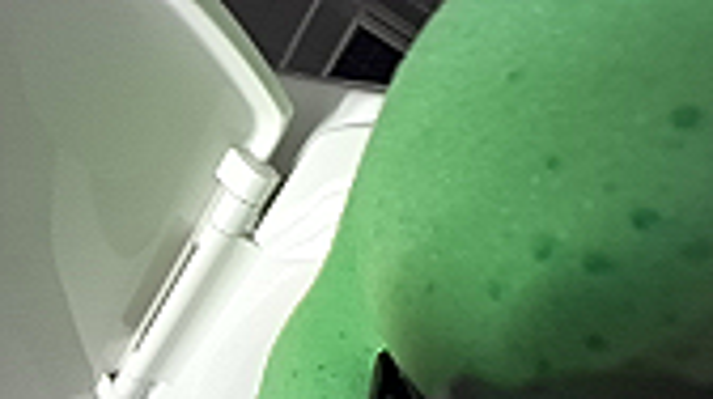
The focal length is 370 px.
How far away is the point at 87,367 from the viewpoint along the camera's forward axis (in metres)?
0.247

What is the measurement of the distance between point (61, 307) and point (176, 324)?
0.062 m

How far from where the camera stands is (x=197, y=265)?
21.8cm

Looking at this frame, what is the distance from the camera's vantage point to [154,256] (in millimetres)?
219

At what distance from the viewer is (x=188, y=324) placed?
0.232 metres

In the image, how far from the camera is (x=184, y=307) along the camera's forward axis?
22.7cm

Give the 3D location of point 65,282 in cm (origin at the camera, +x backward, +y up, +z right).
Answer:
(-20.3, -4.4, -15.5)

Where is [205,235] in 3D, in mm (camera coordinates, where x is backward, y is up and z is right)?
(-214, -19, -81)

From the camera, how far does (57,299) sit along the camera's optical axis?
0.680 feet

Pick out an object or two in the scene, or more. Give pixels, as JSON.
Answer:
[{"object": "sponge", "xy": [553, 201]}, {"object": "raised lid", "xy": [95, 137]}]

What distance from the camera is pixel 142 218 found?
7.98 inches

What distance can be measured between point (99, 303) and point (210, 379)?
0.082 meters

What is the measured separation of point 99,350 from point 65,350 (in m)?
0.019

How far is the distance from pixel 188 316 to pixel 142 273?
0.038 m

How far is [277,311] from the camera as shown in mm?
214
